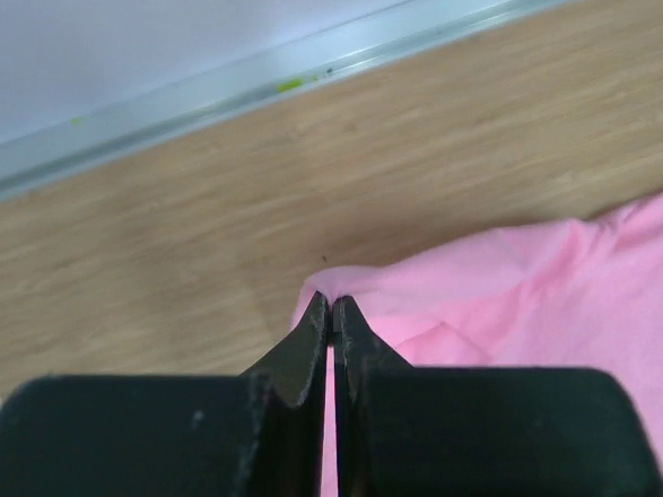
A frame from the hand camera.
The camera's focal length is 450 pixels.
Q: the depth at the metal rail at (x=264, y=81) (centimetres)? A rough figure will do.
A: 29
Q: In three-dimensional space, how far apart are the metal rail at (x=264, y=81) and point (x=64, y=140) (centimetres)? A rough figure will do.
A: 14
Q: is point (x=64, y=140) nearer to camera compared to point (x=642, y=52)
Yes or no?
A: no
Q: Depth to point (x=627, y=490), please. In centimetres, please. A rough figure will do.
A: 3
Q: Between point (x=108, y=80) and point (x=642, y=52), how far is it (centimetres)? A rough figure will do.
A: 33
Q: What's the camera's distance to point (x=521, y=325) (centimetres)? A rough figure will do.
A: 27
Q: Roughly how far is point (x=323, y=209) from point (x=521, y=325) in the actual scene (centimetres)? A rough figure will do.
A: 14
